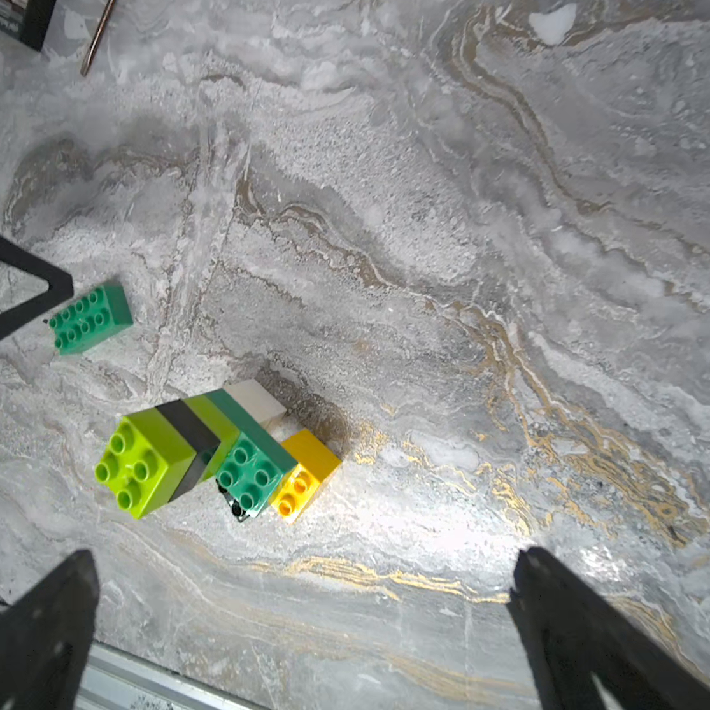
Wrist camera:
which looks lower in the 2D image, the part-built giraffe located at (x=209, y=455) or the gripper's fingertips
The gripper's fingertips.
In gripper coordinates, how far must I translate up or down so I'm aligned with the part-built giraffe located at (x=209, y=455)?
5.8cm down.
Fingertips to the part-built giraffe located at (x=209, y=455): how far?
12.7cm.
